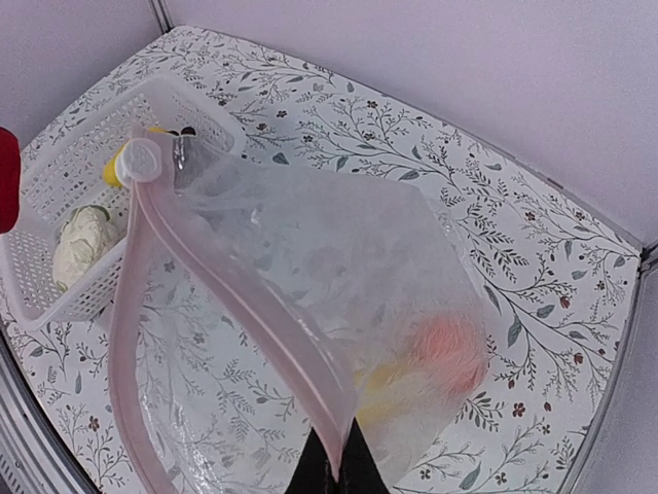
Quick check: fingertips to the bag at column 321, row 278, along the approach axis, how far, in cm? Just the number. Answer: 26.1
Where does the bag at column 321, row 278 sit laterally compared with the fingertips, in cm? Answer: 1.0 left
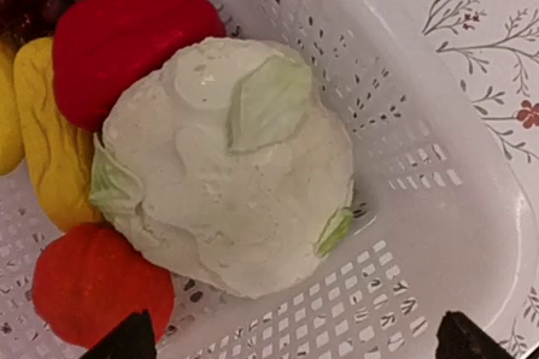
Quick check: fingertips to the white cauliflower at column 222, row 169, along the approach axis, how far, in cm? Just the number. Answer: 6.9
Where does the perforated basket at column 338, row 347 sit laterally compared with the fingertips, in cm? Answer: 1.7 right
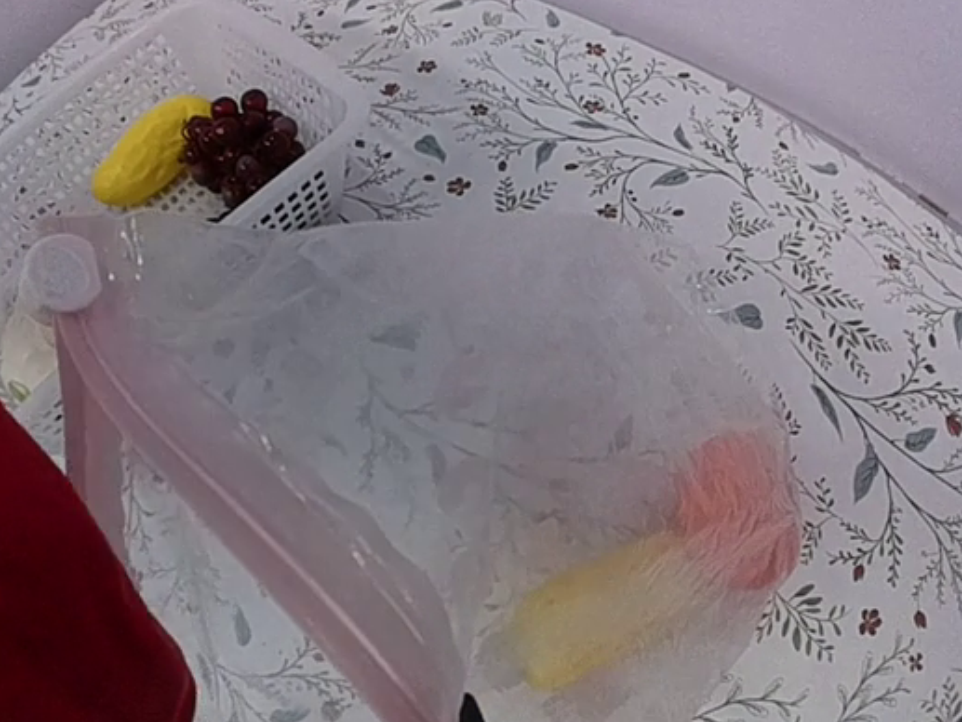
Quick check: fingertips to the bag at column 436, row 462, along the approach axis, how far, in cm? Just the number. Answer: 25.1
